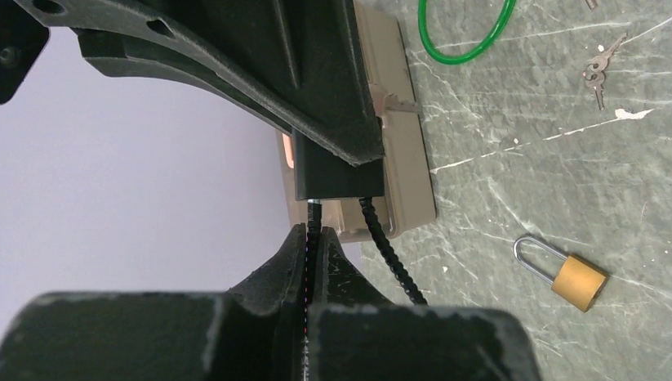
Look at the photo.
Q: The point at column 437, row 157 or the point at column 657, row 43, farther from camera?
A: point at column 437, row 157
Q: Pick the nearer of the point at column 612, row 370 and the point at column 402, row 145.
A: point at column 612, row 370
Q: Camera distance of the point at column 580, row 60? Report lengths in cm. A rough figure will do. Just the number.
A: 42
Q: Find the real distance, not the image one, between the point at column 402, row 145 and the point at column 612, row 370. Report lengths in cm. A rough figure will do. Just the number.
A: 41
